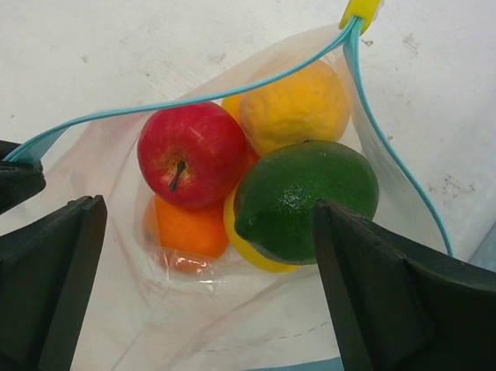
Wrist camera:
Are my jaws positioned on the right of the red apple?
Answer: yes
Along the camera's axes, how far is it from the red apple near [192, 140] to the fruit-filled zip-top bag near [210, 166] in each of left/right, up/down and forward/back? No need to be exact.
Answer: right: 11 millimetres, then down: 17 millimetres, then forward: 2 millimetres
